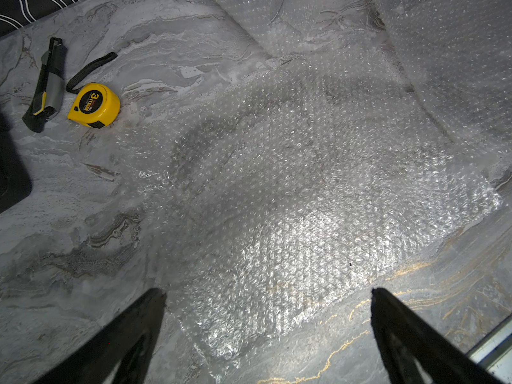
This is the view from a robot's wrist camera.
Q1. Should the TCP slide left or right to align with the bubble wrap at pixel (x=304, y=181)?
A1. right

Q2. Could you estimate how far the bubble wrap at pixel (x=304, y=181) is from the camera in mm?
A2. 291

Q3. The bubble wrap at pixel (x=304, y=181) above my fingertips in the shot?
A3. yes

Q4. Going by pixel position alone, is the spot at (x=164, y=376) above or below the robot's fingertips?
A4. below

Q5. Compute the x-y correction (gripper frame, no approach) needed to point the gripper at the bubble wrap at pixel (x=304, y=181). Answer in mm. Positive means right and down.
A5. [47, 42]

